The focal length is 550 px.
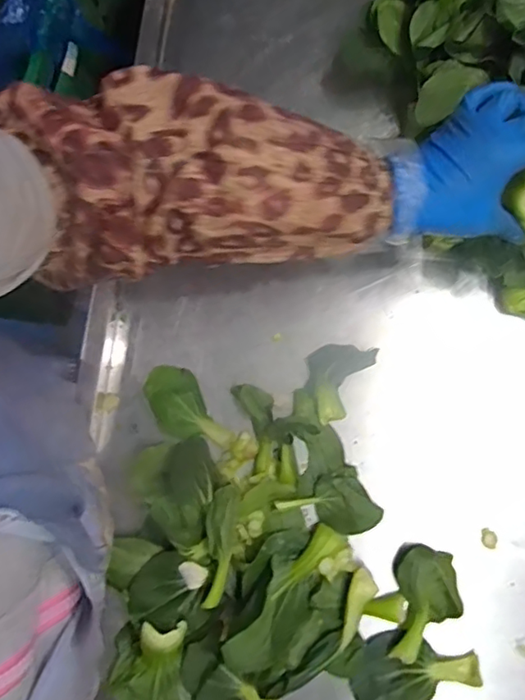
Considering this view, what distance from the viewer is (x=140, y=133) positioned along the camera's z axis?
0.326 m

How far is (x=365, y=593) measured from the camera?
47.1 cm

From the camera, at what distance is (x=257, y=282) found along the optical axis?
1.695 ft

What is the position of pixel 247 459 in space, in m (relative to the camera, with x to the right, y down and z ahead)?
(-0.010, 0.088, 0.489)

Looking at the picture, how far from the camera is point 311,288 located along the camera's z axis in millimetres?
513

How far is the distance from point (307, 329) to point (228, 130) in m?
0.233

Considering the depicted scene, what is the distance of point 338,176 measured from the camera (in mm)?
335

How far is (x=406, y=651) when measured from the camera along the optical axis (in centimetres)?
46.3

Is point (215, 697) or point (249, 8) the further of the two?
point (249, 8)

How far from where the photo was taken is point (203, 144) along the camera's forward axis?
32.5 centimetres

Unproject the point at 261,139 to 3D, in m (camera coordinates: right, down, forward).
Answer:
(0.000, -0.126, 0.314)

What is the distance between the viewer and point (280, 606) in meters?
0.458

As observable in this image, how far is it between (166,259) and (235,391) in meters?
0.166

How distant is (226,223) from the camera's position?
0.331 metres

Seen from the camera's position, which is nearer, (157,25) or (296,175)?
(296,175)

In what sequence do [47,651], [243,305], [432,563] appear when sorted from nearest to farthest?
[47,651] → [432,563] → [243,305]

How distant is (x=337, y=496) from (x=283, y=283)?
0.193 m

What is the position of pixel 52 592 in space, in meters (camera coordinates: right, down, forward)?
(-0.108, 0.123, 0.322)

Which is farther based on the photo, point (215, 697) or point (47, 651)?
point (215, 697)

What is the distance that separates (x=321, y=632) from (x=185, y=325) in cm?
27.0

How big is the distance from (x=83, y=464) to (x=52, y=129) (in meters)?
0.249

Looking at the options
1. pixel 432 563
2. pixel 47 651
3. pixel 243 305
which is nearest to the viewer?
pixel 47 651

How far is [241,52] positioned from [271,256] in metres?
0.291
